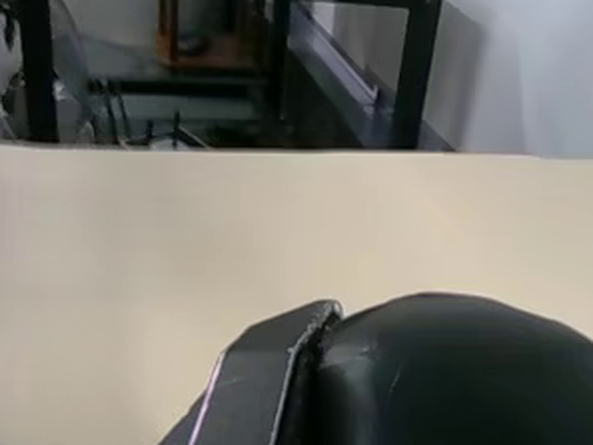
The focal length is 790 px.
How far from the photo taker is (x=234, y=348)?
78 millimetres

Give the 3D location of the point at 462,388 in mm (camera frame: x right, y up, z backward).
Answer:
(16, -16, -73)

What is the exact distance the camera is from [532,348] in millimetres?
78

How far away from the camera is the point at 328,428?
0.073m

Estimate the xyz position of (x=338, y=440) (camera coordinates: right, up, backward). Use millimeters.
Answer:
(4, -20, -71)

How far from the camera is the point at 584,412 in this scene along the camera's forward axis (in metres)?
0.072

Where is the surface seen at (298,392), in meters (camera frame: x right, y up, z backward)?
(0.000, -0.016, -0.072)

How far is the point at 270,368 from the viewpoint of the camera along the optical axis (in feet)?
0.239

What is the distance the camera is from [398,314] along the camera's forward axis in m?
0.084

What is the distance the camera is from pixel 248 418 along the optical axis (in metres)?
0.067

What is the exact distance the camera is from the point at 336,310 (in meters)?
0.091

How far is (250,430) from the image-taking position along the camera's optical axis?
0.065 metres
